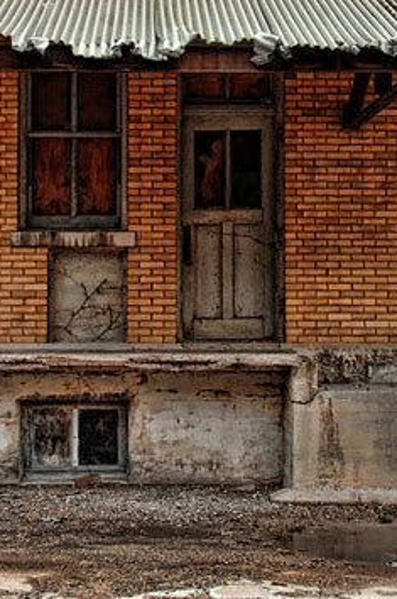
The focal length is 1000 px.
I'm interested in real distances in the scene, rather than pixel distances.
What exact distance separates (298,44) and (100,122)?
2.98 meters

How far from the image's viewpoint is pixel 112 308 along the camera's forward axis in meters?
9.27

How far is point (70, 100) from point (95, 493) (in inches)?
141

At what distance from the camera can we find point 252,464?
357 inches

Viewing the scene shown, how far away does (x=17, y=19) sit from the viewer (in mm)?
7178

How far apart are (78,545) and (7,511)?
1.08 metres

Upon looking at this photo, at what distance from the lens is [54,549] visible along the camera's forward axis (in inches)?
293

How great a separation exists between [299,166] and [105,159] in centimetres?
181

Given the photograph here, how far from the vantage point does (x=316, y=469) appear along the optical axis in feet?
28.5

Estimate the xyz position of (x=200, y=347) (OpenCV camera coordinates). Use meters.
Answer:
(0.01, 0.43, 9.06)

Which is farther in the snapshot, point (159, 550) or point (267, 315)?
point (267, 315)

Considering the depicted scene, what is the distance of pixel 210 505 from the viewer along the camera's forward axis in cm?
857

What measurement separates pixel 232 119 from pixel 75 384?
9.41ft

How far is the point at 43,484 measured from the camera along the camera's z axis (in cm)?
907

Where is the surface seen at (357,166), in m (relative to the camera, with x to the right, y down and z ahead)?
(1.45, -1.21, 9.11)

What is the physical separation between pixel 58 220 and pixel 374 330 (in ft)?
10.1

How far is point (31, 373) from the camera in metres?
8.91

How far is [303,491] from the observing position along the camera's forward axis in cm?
866

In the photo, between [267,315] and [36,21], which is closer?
[36,21]

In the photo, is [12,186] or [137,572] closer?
[137,572]

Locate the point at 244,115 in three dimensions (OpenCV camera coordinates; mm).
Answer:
(433, -1734, 9360)
